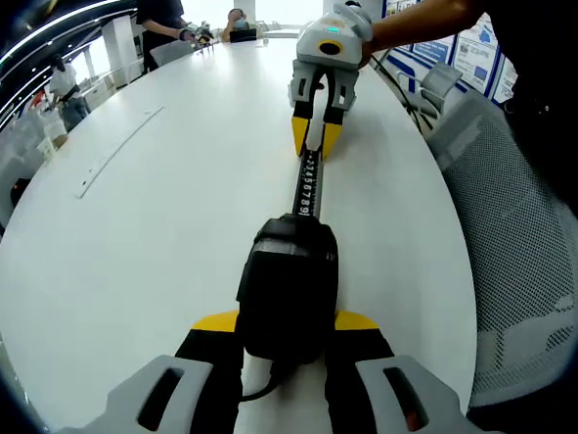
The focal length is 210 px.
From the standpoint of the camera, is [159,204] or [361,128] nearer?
[159,204]

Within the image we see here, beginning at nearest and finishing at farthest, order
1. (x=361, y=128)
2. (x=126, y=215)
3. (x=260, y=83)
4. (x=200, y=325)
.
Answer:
(x=200, y=325) → (x=126, y=215) → (x=361, y=128) → (x=260, y=83)

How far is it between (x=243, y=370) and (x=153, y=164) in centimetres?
30.0

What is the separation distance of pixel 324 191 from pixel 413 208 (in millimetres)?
117

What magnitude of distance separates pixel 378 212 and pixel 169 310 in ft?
0.783

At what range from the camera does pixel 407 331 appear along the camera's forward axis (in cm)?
14.6

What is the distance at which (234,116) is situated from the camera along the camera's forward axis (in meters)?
0.340

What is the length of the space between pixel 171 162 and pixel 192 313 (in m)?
0.218

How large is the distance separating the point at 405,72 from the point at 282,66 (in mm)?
3026

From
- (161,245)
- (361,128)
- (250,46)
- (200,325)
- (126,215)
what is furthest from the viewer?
(250,46)

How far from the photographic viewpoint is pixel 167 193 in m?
0.228

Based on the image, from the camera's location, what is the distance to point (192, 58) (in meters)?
0.874

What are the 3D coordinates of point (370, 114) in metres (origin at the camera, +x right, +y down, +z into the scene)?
(0.168, -0.213, 0.366)

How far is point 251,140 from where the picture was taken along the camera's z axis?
0.290m

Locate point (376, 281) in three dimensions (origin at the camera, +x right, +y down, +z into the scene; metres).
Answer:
(0.081, 0.061, 0.175)

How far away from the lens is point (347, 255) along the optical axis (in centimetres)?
19.0

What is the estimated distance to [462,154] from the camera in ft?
0.869

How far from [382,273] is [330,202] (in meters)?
0.096

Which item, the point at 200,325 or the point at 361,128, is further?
the point at 361,128

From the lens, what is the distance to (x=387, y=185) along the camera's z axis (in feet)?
0.803

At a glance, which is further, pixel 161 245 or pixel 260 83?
pixel 260 83

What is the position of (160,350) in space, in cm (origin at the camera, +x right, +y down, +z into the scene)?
(-11.2, 11.6, 12.7)

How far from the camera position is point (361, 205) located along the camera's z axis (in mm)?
225
